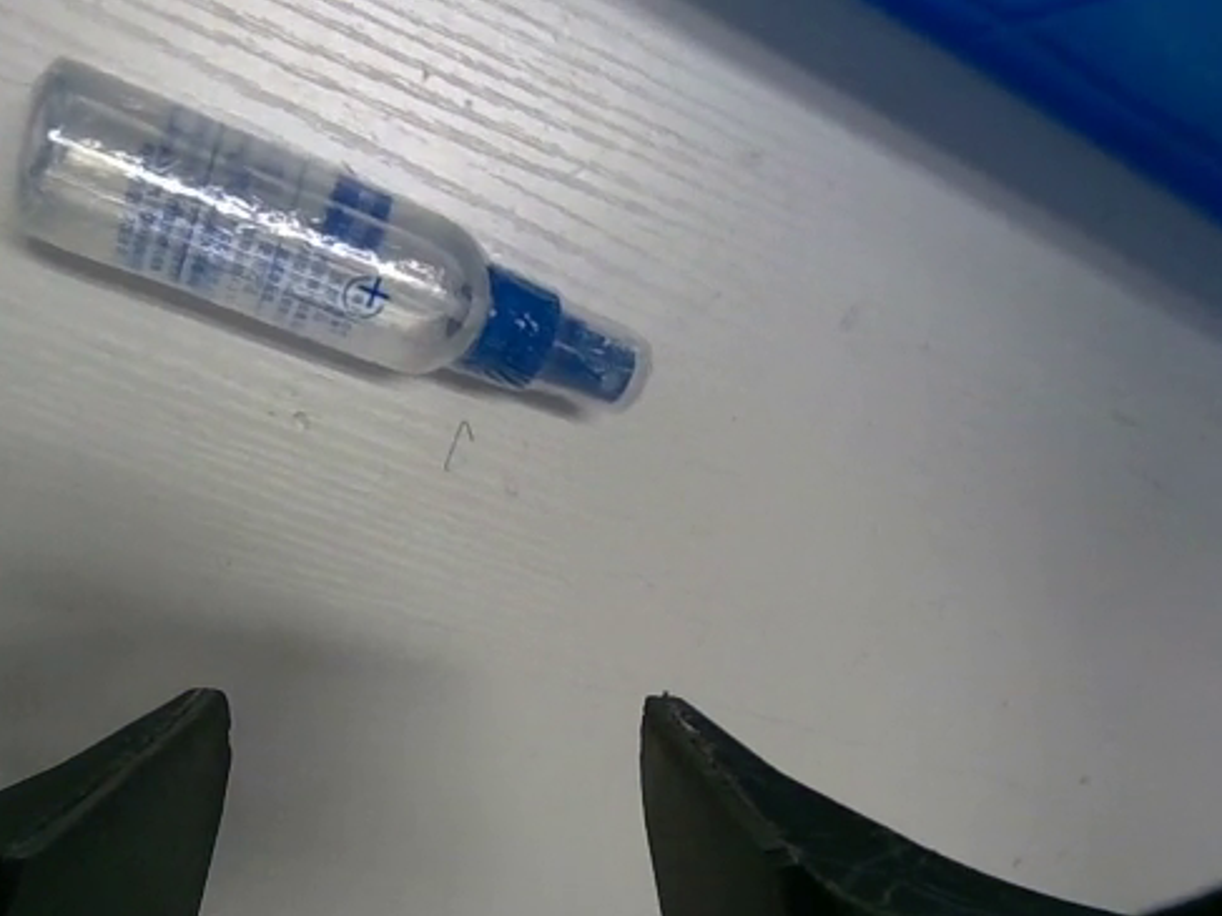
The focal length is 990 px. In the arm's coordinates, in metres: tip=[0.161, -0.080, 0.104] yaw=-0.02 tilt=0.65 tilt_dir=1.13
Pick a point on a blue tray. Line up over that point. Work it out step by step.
Blue tray: at (1173, 79)
Going straight down, the gripper lands at: (329, 561)
Gap right in the image: about 0.180 m
Gap up in the image: about 0.107 m
Image right, in the arm's axes = (cos(yaw), sin(yaw)) = (cos(-0.02), sin(-0.02)) = (1.000, -0.020)
Image up, in the arm's axes = (-sin(yaw), cos(yaw)) = (0.020, 1.000)
Move = gap right * image right + gap up * image up = 0.180 * (1.000, -0.020) + 0.107 * (0.020, 1.000) = (0.182, 0.103) m
Goal = tip + move = (0.161, -0.080) + (0.182, 0.103) = (0.343, 0.023) m
Distance to move = sqrt(0.182^2 + 0.103^2) = 0.209 m
Already lined up (within 0.02 m)? 0.209 >= 0.02, so no
